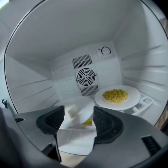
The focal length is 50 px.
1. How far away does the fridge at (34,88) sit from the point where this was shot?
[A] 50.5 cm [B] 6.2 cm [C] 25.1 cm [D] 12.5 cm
D
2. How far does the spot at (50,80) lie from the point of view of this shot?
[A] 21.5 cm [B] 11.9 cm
A
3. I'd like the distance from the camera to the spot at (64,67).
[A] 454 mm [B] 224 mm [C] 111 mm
B
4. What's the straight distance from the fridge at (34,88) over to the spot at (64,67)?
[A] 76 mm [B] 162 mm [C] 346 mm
B
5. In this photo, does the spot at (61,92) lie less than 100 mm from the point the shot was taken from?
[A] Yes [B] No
B
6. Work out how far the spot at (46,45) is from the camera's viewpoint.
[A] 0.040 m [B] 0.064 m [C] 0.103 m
C
